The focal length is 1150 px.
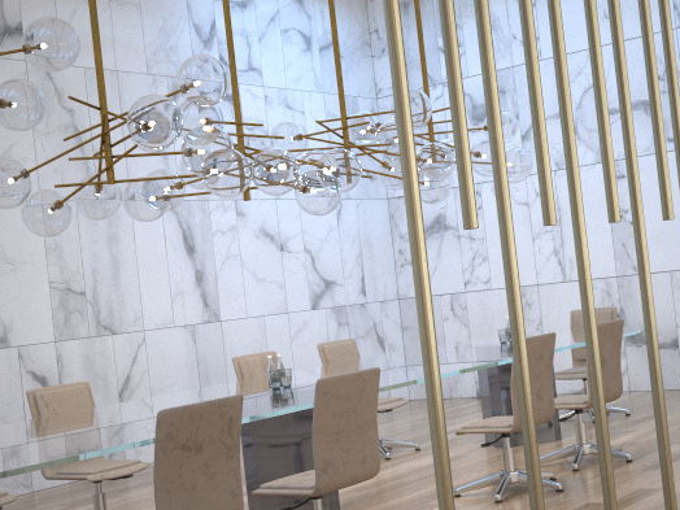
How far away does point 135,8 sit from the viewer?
37.7 ft

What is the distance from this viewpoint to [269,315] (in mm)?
12460

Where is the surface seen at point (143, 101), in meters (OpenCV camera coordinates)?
(-0.99, -0.78, 5.97)

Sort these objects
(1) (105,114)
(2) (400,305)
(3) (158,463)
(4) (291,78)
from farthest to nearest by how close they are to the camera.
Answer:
(2) (400,305)
(4) (291,78)
(1) (105,114)
(3) (158,463)

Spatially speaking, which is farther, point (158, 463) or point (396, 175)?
point (396, 175)

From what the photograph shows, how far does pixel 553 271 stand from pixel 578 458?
16.7ft

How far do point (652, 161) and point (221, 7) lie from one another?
4858 millimetres

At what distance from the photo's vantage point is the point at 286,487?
5857 millimetres

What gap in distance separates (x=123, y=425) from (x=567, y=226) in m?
7.55

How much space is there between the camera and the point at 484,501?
7.15 m

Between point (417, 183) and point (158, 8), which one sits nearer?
point (417, 183)

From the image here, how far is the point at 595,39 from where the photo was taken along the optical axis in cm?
210

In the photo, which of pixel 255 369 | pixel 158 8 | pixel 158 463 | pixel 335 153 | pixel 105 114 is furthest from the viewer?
pixel 158 8

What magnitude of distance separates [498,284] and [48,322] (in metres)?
5.26

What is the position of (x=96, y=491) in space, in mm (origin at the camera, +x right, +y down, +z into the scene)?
(-1568, 1531, 7609)

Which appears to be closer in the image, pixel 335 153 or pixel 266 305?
pixel 335 153

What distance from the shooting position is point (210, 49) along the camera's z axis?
12.2 metres

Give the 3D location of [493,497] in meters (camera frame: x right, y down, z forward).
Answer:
(0.98, 1.54, 7.24)

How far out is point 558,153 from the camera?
1266cm

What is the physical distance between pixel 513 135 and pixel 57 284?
4.28 metres

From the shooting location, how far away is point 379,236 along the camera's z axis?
14045 millimetres

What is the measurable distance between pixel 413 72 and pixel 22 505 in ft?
23.2

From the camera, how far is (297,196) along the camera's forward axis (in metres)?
6.91
